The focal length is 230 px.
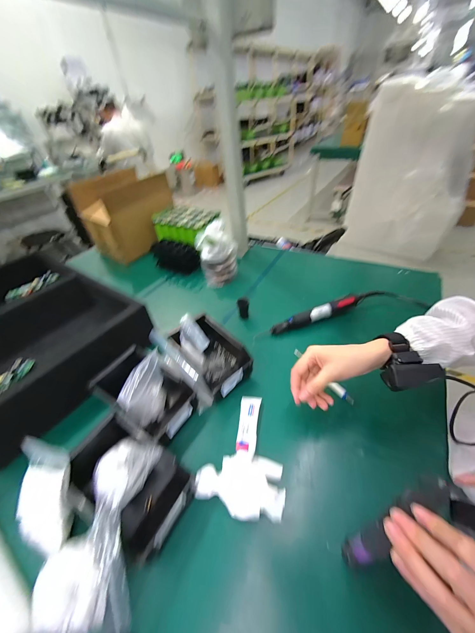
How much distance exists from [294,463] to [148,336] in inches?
14.48

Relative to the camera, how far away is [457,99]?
1.69 meters

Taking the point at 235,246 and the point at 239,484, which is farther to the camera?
the point at 235,246

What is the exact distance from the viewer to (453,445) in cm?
38.4

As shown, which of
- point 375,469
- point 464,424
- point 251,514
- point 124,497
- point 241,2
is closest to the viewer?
point 124,497

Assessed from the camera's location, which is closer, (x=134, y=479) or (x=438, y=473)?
(x=134, y=479)

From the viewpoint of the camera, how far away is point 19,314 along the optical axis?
54.8 centimetres

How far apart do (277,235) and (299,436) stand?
2.68 m

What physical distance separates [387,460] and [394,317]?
0.33 m

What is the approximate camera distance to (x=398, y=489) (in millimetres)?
334

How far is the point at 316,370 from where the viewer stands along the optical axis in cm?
38.3

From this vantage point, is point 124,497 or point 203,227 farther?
point 203,227

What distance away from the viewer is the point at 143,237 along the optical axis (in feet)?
2.93

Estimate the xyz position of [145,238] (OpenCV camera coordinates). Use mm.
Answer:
(-353, -298, 900)

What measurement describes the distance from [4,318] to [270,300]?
0.68 m

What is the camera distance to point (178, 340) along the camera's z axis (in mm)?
499

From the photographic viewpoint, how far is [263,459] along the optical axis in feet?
1.22

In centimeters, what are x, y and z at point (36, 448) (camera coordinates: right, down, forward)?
(-27.6, 18.1, 32.2)

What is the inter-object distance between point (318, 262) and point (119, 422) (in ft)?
2.33

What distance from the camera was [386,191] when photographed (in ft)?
5.77

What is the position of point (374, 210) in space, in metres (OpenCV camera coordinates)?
(1.072, -0.831, 1.839)

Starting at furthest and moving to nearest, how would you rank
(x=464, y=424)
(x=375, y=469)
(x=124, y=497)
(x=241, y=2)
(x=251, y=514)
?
(x=241, y=2) → (x=464, y=424) → (x=375, y=469) → (x=251, y=514) → (x=124, y=497)

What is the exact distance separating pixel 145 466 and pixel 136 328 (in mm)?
271
